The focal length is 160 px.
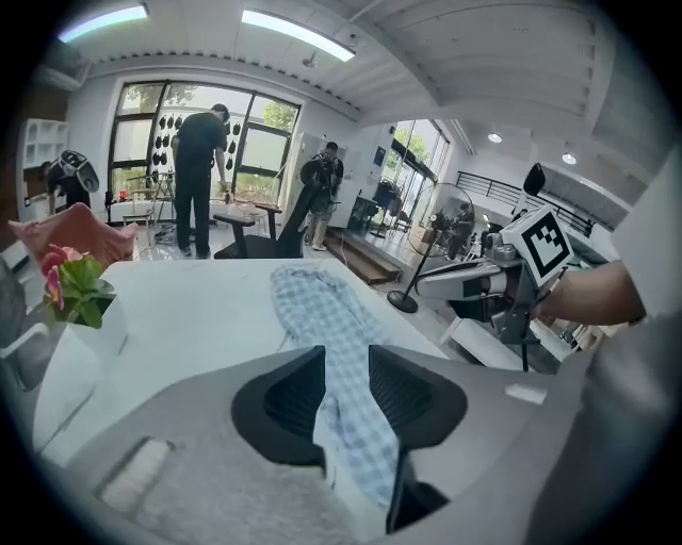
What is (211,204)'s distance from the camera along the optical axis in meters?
2.239

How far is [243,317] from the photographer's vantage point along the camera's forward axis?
0.242m

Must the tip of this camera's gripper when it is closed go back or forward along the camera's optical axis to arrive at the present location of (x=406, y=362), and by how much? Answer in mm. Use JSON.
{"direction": "back", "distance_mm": 26}

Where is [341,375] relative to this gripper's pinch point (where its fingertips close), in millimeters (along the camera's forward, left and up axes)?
(89, 11, -97)

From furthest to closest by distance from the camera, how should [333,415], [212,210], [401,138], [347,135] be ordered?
[401,138] → [347,135] → [212,210] → [333,415]

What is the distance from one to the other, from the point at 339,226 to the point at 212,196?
267.7cm

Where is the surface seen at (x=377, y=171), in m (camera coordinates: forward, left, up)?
(3.785, -0.883, 2.478)

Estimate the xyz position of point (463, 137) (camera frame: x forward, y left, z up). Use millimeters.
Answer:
(4460, -4746, 5160)

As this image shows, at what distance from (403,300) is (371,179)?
127.92 inches

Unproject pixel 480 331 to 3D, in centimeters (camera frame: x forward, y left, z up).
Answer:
(140.8, -152.0, -72.4)

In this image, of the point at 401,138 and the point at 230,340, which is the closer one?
the point at 230,340

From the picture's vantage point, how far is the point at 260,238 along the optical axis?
50.47 inches

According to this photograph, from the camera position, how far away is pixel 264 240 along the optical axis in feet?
4.215

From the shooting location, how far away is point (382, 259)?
8.521 feet

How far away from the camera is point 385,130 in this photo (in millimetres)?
3268

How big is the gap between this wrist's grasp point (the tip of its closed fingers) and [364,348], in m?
0.176

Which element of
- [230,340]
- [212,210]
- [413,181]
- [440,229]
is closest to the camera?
[230,340]

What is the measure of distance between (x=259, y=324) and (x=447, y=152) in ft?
26.877

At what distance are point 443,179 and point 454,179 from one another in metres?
0.928

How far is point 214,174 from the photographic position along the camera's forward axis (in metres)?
2.241

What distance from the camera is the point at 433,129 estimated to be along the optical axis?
430.3cm

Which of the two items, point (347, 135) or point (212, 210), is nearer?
point (212, 210)

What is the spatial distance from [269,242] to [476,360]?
91.63 inches

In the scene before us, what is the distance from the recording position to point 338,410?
15.4 cm

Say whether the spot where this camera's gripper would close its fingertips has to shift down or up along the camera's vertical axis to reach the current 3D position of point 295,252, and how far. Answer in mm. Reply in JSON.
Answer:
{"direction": "up", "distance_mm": 151}

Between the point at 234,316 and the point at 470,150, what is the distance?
916.4 centimetres
